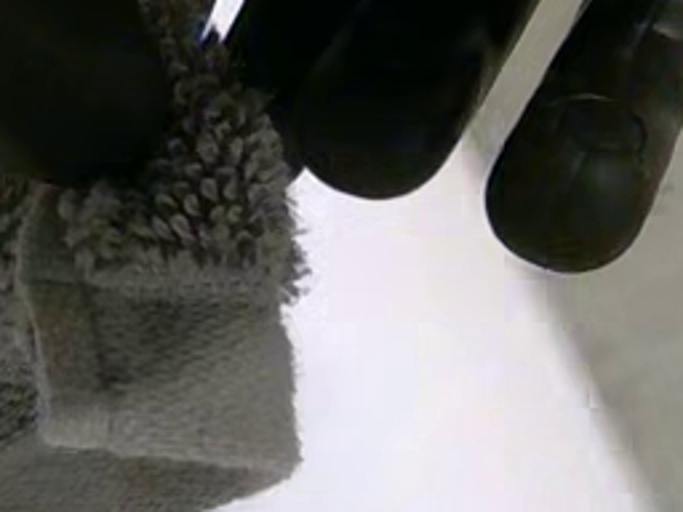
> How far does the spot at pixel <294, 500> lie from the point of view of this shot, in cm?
Somewhere near 39.2 cm.
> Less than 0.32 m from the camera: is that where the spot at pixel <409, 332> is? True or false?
False.
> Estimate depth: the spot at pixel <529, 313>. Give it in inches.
That's 24.5 in.
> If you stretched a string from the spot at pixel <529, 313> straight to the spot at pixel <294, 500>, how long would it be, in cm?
The distance is about 26.9 cm.
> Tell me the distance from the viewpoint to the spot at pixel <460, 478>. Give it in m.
Its depth is about 0.486 m.
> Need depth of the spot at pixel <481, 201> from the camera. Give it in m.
Roughly 0.645 m.
